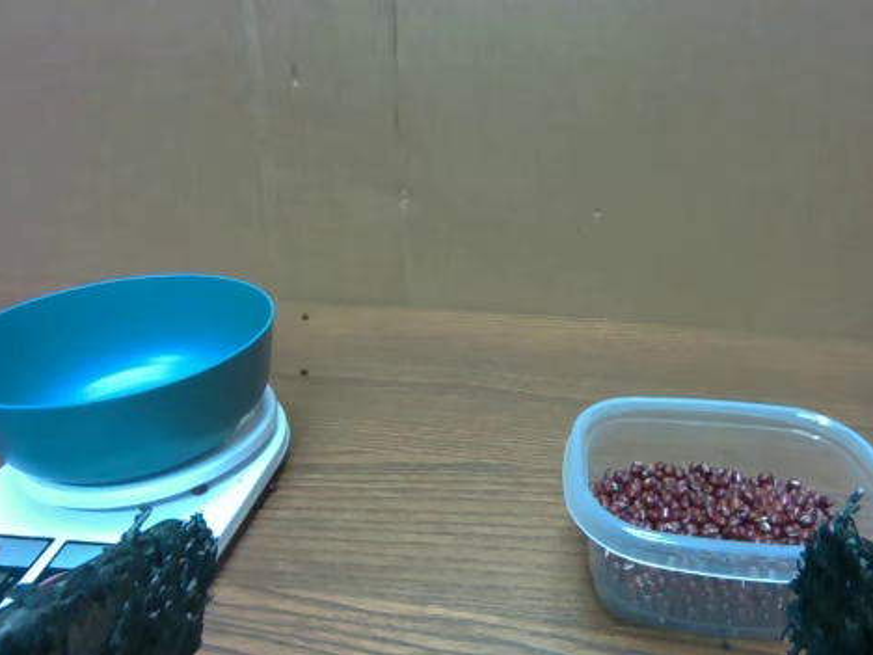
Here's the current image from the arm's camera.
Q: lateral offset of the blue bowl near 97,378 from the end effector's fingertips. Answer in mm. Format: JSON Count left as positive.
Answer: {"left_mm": 276}
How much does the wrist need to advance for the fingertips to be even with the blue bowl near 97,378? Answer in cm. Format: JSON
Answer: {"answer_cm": 27.4}
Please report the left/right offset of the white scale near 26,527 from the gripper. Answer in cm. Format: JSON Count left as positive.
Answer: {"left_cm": 25.3}
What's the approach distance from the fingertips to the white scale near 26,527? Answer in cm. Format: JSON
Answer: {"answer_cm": 16.6}
